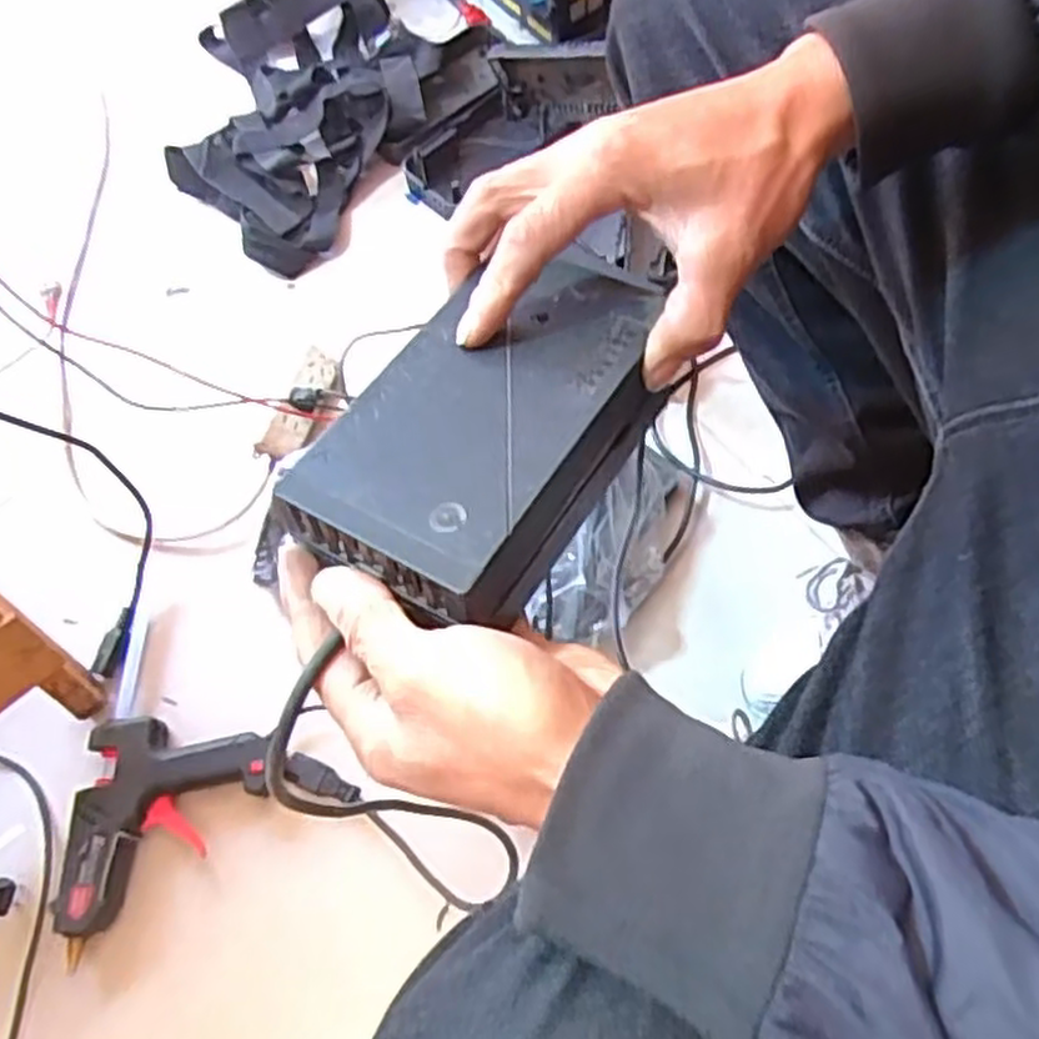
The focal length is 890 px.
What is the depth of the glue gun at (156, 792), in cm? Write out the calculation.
Edge pixels: (268, 740), (70, 951)
True size ≈ 23.9 cm
Size in the image = √((268 − 70)² + (951 − 740)²) = 289 px
Depth = focal length × true size / size in the image = 890 × 23.9 / 289 = 73.6 cm
